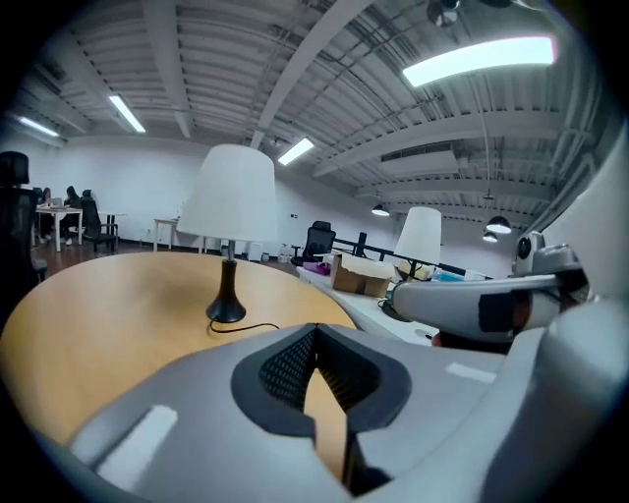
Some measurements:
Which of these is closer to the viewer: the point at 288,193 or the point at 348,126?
the point at 348,126
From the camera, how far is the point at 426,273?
0.97 m
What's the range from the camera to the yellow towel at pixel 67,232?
yellow towel not visible
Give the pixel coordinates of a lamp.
227,201
